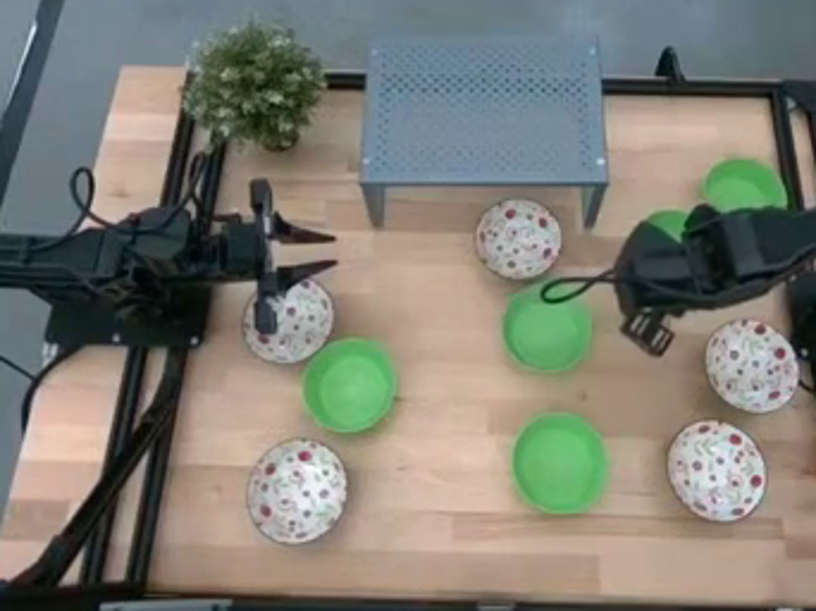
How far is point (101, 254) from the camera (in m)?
0.87
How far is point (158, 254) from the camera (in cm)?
79.7
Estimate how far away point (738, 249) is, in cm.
71.1
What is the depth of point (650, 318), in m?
0.86
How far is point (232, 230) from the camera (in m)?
0.83
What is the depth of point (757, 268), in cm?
69.8
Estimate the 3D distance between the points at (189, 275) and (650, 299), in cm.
52.0
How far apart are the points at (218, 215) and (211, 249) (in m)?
0.05
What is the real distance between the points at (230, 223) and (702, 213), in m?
0.54
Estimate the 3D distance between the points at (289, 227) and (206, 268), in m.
0.10
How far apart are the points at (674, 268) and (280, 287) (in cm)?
44.4
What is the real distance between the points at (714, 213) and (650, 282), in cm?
19.0
